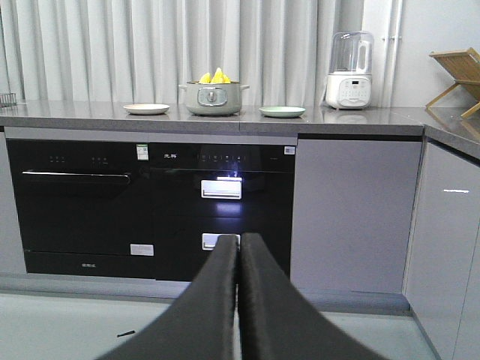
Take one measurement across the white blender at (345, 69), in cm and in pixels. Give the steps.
Physical size ≈ 20.8 cm
Opposite edges: (329, 69), (370, 71)
Size in pixels = √((370 − 329)² + (71 − 69)²) = 41 px
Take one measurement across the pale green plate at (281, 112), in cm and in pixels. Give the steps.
Physical size ≈ 17.8 cm
Opposite edges: (260, 112), (304, 112)
Size in pixels = 304 − 260 = 44 px
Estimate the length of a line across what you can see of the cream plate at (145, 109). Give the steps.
Physical size ≈ 17.6 cm
Opposite edges: (125, 109), (168, 109)
Size in pixels = 168 − 125 = 43 px
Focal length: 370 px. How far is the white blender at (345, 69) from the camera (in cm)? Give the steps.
Distance from the camera = focal length × physical size / size in pixels = 370 × 20.8 / 41 = 187.7 cm
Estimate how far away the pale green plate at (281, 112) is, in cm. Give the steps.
Distance from the camera = focal length × physical size / size in pixels = 370 × 17.8 / 44 = 149.7 cm
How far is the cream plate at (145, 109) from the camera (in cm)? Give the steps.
Distance from the camera = focal length × physical size / size in pixels = 370 × 17.6 / 43 = 151.4 cm
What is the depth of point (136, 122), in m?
1.46
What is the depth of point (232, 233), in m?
1.57
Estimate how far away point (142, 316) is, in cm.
158.7
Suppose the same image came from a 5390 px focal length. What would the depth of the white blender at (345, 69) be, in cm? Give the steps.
Distance from the camera = focal length × physical size / size in pixels = 5390 × 20.8 / 41 = 2734.4 cm
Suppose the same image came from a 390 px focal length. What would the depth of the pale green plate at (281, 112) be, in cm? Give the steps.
Distance from the camera = focal length × physical size / size in pixels = 390 × 17.8 / 44 = 157.8 cm
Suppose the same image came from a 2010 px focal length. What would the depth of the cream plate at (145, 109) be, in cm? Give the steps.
Distance from the camera = focal length × physical size / size in pixels = 2010 × 17.6 / 43 = 822.7 cm
